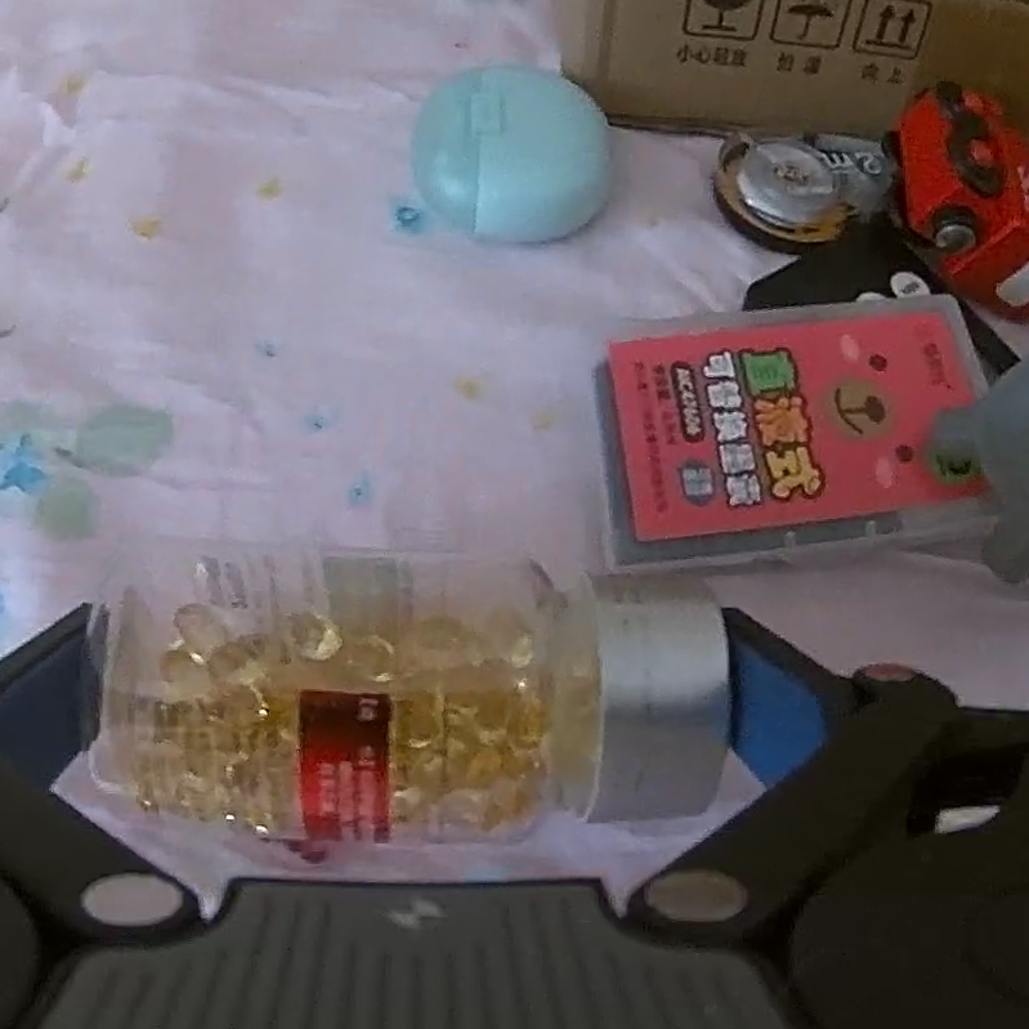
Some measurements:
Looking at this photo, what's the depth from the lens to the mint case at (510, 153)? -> Approximately 220 mm
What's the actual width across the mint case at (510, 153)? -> Approximately 49 mm
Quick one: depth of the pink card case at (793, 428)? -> Approximately 179 mm
